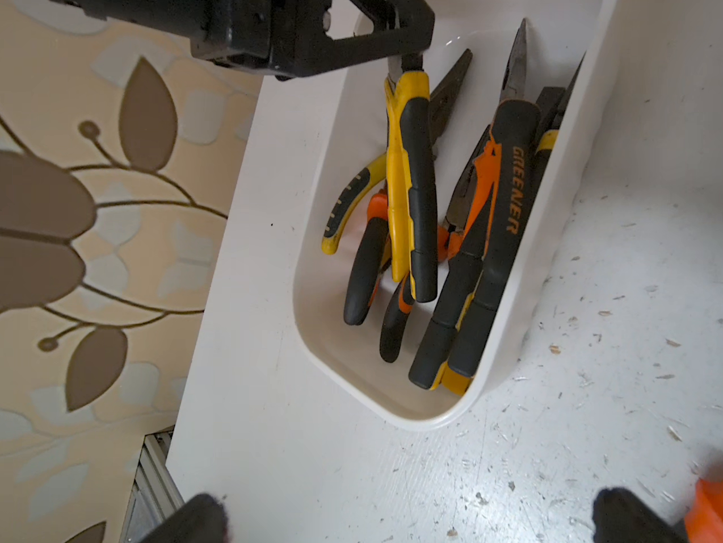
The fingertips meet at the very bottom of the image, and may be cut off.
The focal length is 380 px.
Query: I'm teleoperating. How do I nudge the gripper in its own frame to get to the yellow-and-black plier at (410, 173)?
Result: right: 0.2cm, up: 5.5cm, forward: 13.7cm
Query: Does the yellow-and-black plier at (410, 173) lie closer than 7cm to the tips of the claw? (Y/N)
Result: N
